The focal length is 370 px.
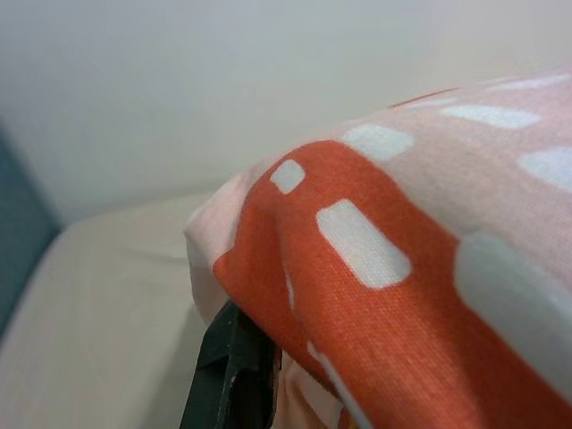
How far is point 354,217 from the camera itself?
0.217 ft

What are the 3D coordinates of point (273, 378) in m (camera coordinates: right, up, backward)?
(-0.003, -0.033, -0.071)

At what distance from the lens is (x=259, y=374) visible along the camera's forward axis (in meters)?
0.068

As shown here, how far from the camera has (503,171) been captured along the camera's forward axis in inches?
2.36

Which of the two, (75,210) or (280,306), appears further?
(75,210)

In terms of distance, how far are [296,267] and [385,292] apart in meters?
0.016

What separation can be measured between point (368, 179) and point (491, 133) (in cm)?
2.4

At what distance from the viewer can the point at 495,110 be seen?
72 mm

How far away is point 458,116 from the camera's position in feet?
0.235

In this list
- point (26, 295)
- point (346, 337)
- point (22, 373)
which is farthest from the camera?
point (26, 295)

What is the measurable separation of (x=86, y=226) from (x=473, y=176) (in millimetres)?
877

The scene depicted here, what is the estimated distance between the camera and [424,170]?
2.52 inches

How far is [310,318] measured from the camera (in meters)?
0.061

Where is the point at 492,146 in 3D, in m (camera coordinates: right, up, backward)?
(0.036, 0.012, -0.064)

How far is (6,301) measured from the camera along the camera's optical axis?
0.593 metres

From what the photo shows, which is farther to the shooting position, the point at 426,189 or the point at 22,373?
the point at 22,373

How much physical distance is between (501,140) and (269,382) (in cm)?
6.2

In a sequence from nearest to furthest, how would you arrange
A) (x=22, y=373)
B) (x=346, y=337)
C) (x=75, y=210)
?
(x=346, y=337) < (x=22, y=373) < (x=75, y=210)

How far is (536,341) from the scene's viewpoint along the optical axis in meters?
0.047

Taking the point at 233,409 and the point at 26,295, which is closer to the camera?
the point at 233,409

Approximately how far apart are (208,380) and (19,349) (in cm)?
64.3

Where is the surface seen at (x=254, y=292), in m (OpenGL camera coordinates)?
(-0.007, -0.016, -0.075)

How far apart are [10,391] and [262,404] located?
0.610 m
